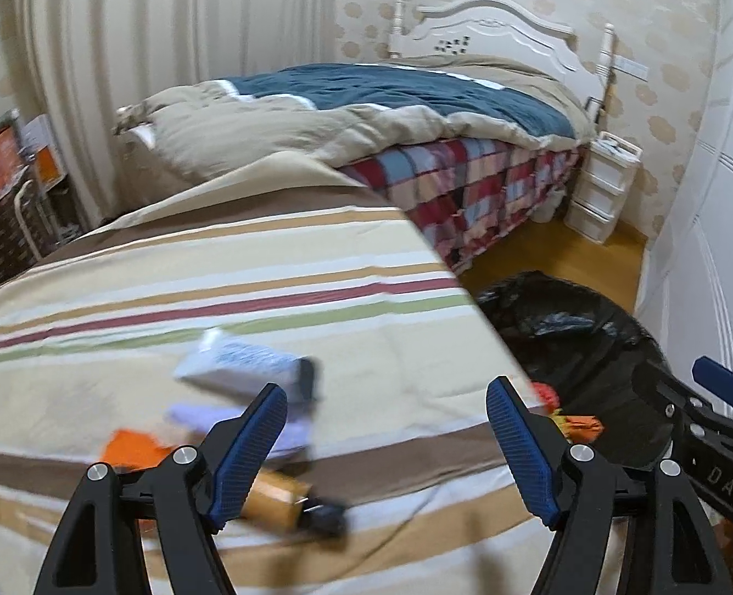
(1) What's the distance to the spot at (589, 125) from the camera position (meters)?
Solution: 1.287 meters
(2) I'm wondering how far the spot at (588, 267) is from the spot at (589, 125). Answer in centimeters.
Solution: 75.2 centimeters
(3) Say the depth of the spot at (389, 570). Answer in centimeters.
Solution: 11.5 centimeters
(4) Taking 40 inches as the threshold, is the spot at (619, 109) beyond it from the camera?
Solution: Yes
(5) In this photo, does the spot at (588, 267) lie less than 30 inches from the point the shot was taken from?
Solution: No
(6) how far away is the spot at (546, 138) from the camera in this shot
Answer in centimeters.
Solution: 91.0 centimeters
